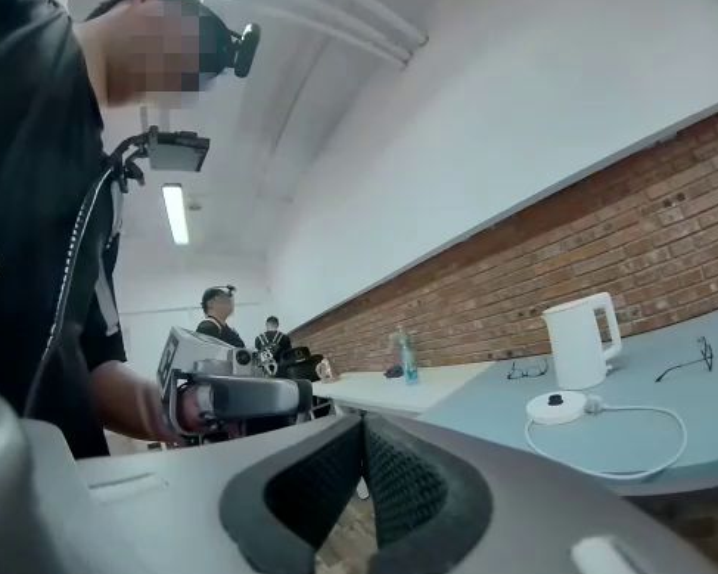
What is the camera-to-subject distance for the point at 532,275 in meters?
0.88

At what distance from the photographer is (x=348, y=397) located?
107.1 centimetres

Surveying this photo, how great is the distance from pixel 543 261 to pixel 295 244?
271.4cm

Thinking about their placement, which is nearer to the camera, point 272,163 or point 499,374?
point 499,374

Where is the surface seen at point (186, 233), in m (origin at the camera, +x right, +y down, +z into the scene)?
(-2.323, -0.749, 2.586)

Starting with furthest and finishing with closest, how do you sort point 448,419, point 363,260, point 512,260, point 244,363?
point 363,260 → point 512,260 → point 448,419 → point 244,363

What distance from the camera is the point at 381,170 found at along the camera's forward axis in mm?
1518

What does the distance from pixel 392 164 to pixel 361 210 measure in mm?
430

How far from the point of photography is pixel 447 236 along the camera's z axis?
1.12 m

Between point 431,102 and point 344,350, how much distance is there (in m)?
2.19

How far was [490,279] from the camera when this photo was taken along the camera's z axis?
105.5 cm

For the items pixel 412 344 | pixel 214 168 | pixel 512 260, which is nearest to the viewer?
pixel 512 260

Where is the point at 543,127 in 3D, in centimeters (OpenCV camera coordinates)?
(76.3, -69.4, 66.7)

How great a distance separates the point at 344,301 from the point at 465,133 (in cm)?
154.8

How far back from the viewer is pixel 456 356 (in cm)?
120.5

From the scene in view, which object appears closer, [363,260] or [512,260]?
[512,260]

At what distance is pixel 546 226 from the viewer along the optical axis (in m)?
0.82

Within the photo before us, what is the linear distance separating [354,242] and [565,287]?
144.9 cm

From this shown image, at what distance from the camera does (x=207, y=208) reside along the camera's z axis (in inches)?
103.45

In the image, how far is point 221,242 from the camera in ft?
11.39

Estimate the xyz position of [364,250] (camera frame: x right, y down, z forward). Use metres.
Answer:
(0.044, -0.284, 1.702)

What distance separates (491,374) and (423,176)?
1115 mm

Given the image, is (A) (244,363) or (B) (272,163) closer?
(A) (244,363)
